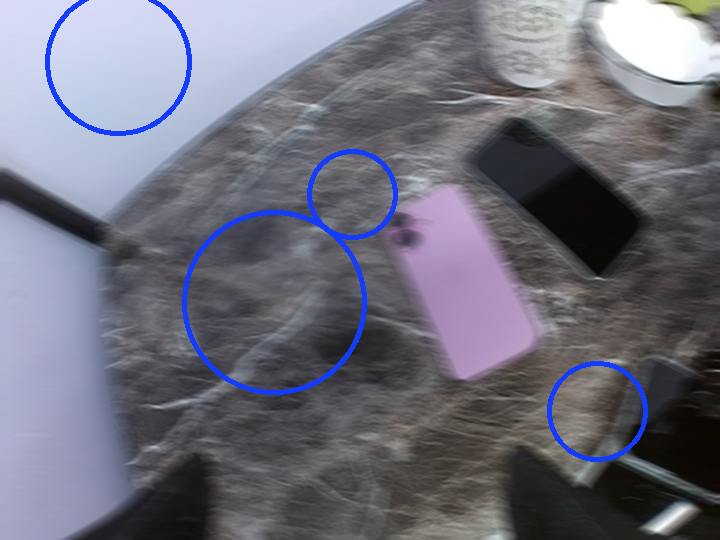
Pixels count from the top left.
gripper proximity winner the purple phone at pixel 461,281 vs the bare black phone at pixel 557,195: purple phone
